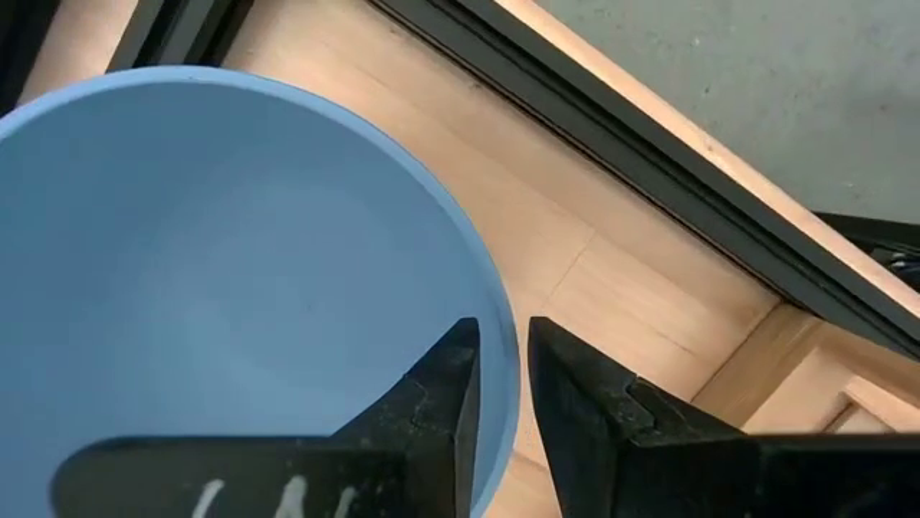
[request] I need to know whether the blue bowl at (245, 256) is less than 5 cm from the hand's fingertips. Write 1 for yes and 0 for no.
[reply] 0
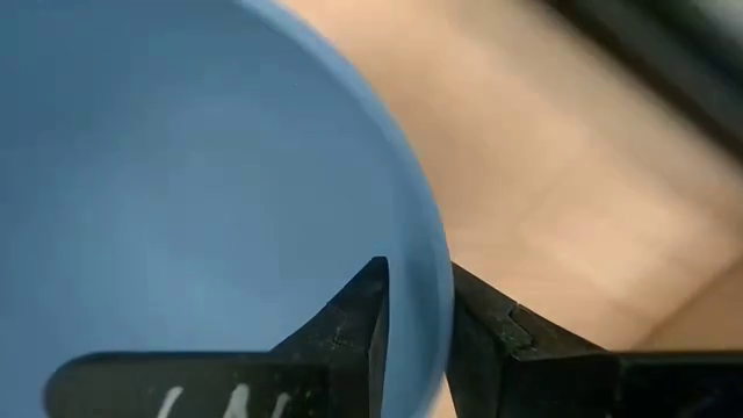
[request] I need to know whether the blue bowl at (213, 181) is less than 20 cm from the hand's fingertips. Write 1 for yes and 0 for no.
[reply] 1
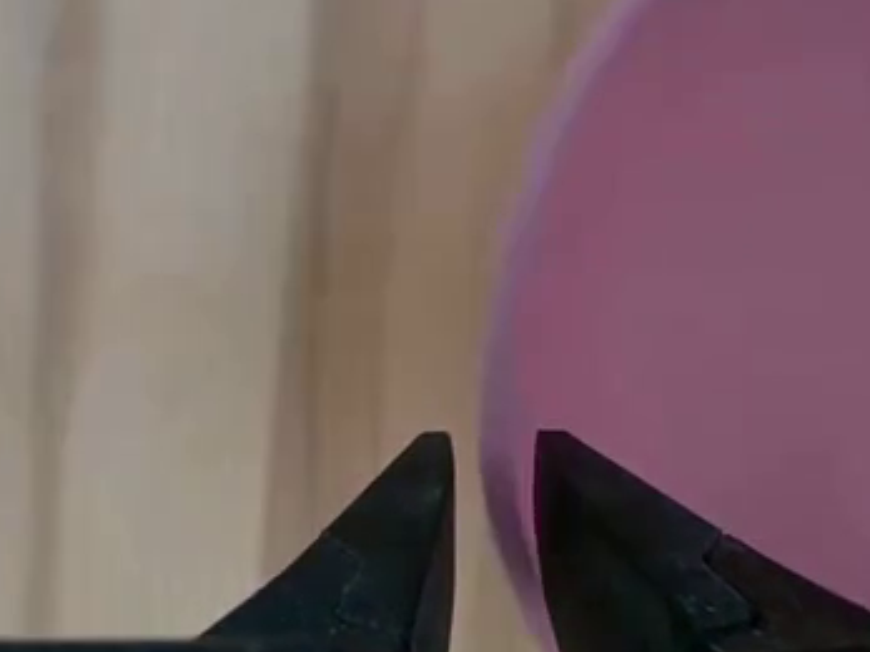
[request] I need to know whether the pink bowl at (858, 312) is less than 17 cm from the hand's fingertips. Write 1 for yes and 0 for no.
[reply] 1
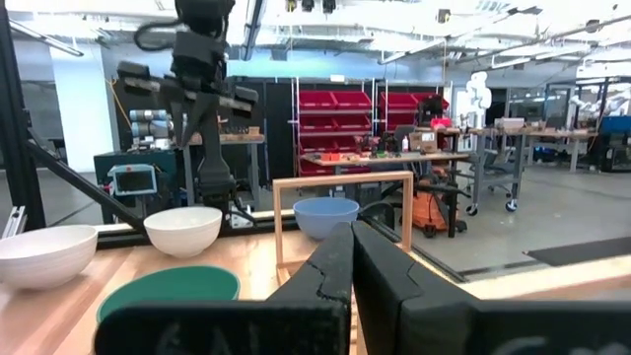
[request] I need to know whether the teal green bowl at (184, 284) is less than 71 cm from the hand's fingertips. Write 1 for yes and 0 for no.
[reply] 1
